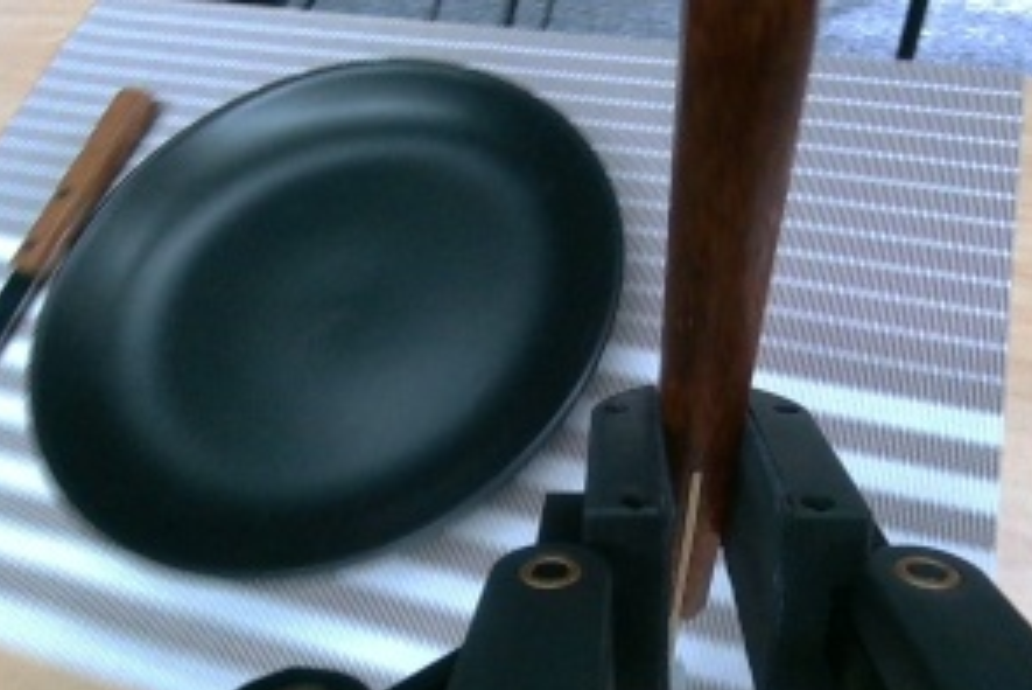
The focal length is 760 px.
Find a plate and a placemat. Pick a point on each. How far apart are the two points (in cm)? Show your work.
Plate: at (323, 299), depth ≈ 28.7 cm
Placemat: at (907, 264), depth ≈ 26.7 cm
Gap in the image plane ≈ 21.3 cm
Depth gap = 28.7 − 26.7 = 2.0 cm
Total distance = √(gap in the image plane² + depth gap²) = √(21.3² + 2.0²) = 21.4 cm
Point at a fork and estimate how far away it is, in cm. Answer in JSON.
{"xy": [736, 211], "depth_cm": 7.0}
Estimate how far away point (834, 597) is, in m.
0.078
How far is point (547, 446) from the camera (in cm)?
25.7
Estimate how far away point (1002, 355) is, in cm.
24.8
